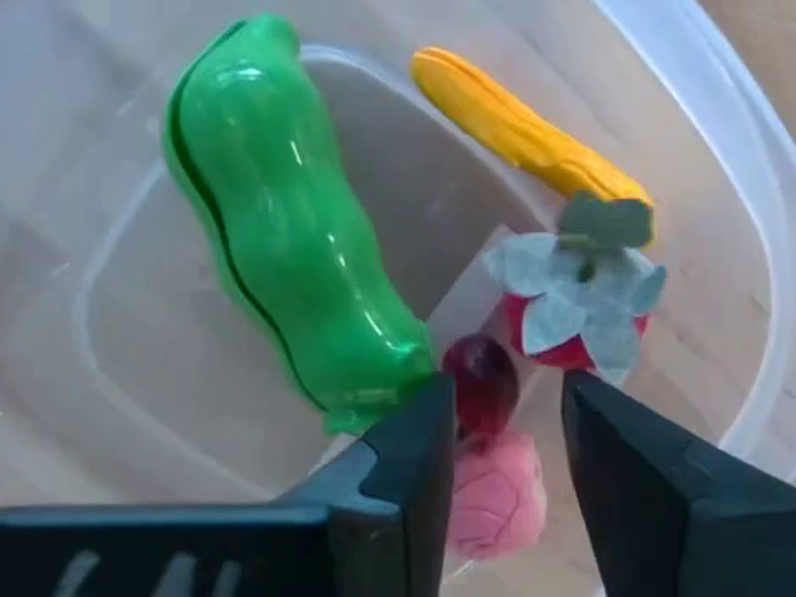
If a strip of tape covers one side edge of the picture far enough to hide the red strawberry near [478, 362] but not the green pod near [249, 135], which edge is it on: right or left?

right

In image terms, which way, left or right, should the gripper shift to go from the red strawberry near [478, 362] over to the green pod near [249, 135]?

left

